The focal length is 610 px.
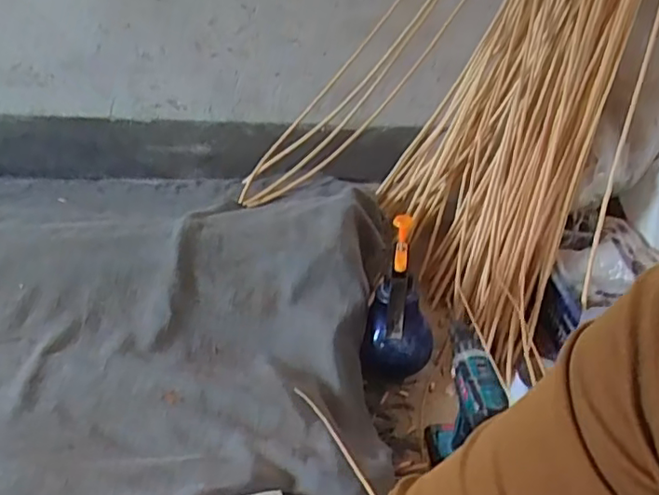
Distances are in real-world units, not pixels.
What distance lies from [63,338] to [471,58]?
0.897 m

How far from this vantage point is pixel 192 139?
1.365m

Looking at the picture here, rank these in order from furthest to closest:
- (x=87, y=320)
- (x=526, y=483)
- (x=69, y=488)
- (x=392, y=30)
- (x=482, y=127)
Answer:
1. (x=482, y=127)
2. (x=392, y=30)
3. (x=87, y=320)
4. (x=69, y=488)
5. (x=526, y=483)

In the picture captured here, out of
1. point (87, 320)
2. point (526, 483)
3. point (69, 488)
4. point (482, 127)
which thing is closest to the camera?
point (526, 483)

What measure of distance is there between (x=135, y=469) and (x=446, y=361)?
56.4 centimetres

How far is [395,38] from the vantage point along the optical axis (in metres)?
1.158

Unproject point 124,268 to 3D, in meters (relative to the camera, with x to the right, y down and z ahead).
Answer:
(-0.345, 0.035, 1.025)

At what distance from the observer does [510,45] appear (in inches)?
46.13

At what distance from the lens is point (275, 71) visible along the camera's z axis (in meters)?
1.245

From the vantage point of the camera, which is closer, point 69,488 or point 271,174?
point 69,488

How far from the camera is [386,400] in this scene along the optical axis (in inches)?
40.32

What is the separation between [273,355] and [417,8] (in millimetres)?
671

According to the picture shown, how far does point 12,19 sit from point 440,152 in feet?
2.980

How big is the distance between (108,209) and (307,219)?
0.409 meters

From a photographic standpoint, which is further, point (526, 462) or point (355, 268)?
point (355, 268)

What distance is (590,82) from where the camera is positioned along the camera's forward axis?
3.769ft

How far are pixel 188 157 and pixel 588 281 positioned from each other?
900 mm

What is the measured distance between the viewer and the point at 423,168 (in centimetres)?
127.3

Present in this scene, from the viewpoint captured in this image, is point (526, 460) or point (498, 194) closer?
point (526, 460)

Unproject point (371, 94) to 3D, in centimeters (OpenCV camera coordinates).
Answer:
(8.7, -31.5, 125.6)

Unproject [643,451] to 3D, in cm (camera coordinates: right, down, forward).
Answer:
(12.6, 8.2, 24.4)

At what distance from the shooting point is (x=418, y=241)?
131.8 centimetres

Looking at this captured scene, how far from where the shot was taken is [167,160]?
56.22 inches
